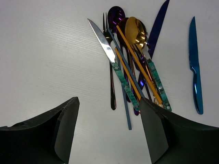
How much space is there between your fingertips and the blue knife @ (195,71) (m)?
0.239 metres

